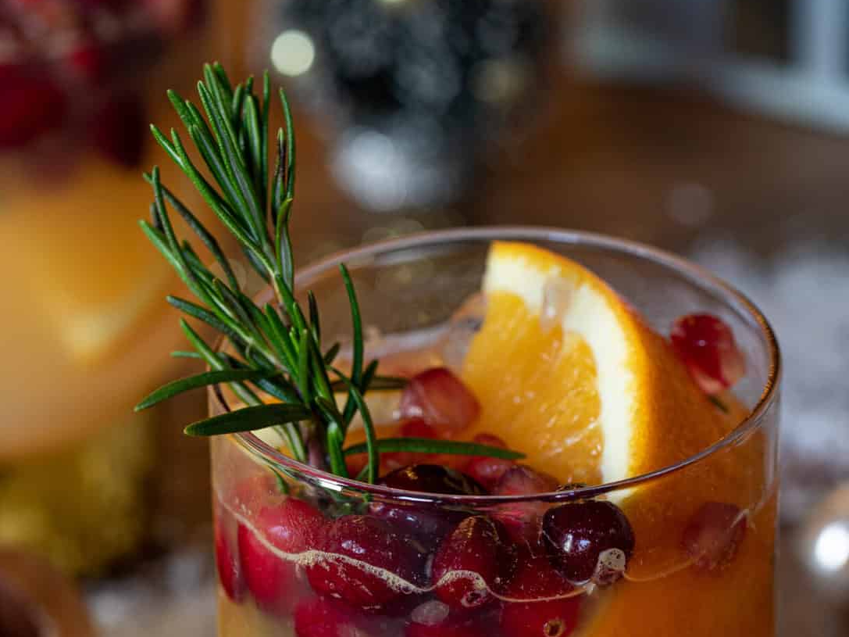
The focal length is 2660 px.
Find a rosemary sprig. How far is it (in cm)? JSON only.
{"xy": [282, 323], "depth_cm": 37.7}
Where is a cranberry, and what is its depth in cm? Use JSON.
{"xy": [366, 562], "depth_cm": 35.0}
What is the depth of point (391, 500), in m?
0.347
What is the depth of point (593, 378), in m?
0.372
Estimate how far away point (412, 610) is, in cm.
35.0
